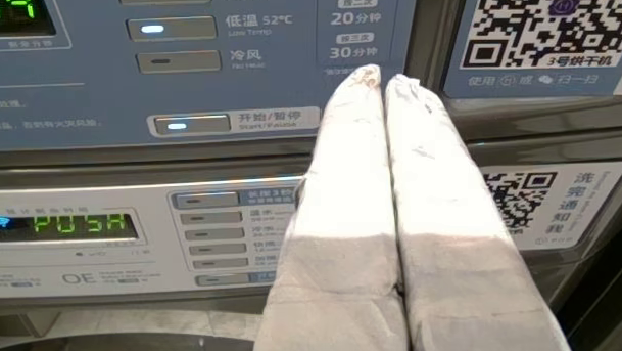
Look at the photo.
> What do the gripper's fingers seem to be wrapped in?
They seem to be wrapped in white tape or fabric.
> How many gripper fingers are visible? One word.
Two
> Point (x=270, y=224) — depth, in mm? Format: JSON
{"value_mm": 323}
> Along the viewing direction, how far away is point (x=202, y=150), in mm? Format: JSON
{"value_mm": 268}
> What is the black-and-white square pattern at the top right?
A QR code
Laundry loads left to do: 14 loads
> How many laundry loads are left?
There are 14 loads left to do.
